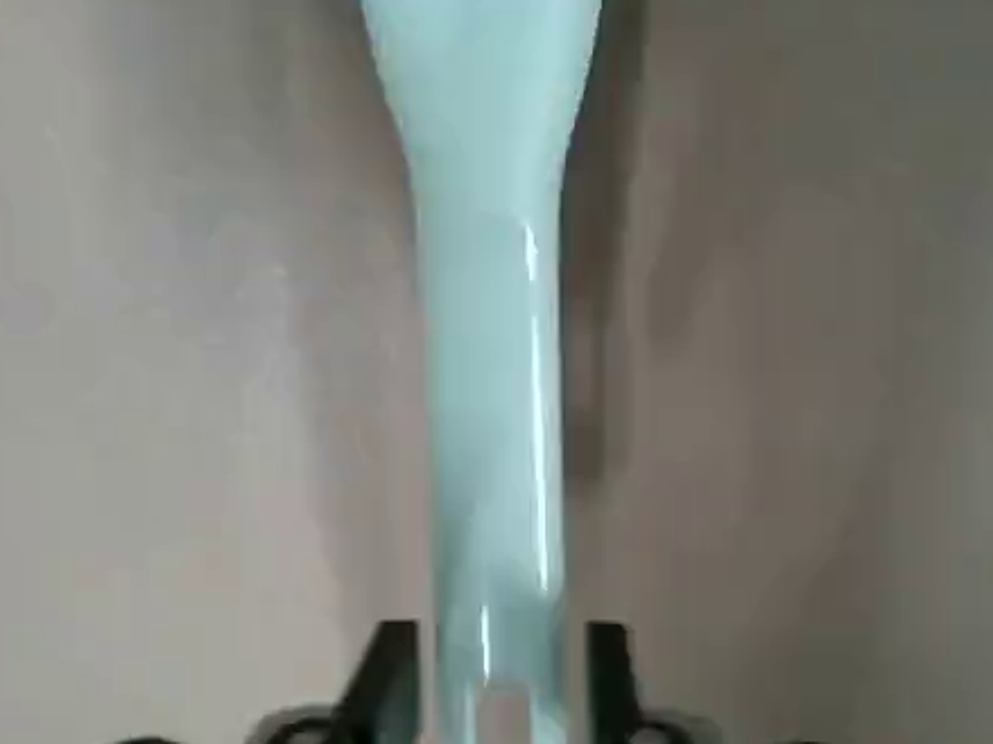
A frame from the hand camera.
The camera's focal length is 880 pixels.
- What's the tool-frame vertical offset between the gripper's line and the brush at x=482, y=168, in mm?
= 86 up
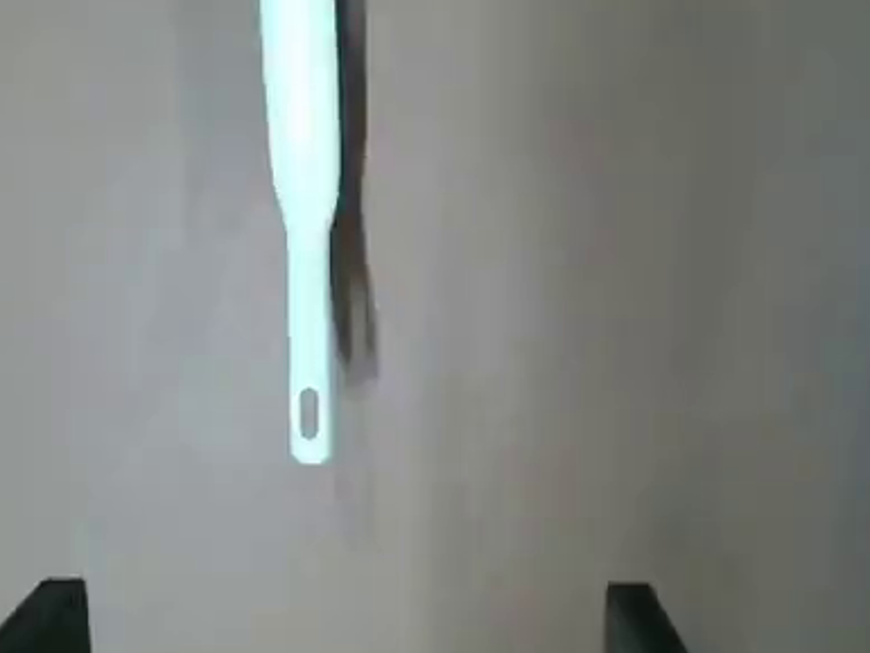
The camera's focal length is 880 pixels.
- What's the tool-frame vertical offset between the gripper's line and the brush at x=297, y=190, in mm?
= 75 up
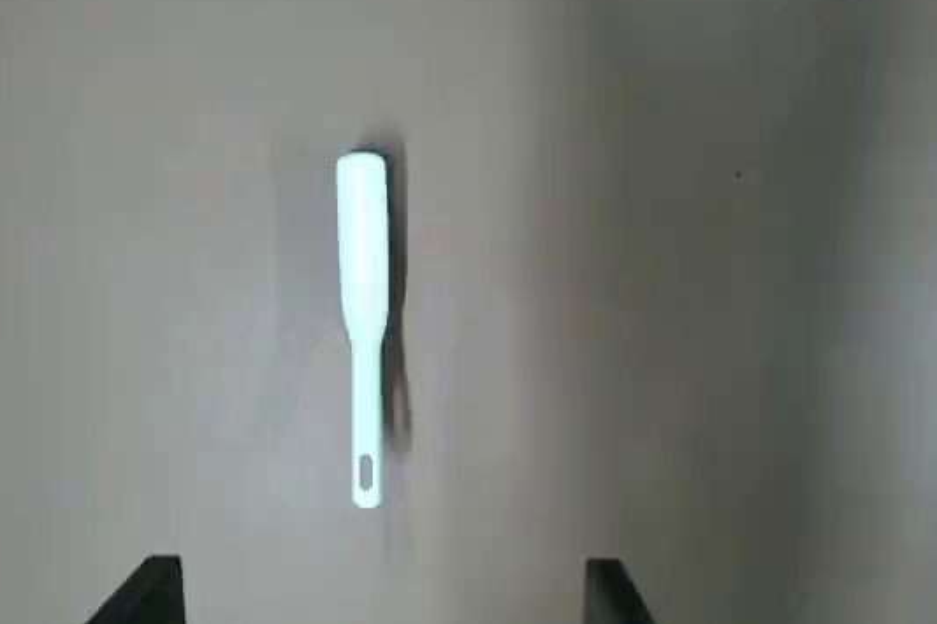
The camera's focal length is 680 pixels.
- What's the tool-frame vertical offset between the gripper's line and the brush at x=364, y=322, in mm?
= 22 up
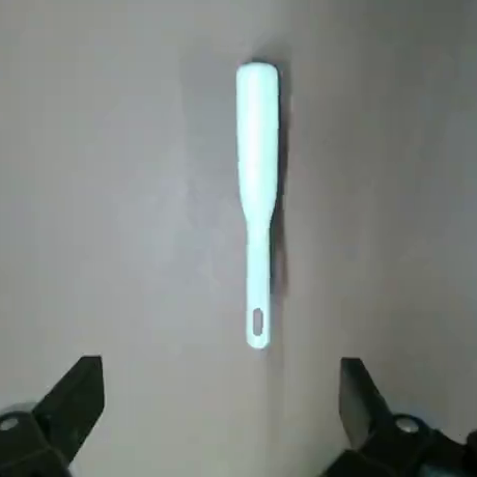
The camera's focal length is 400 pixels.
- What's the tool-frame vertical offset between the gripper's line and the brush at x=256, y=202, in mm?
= 50 up
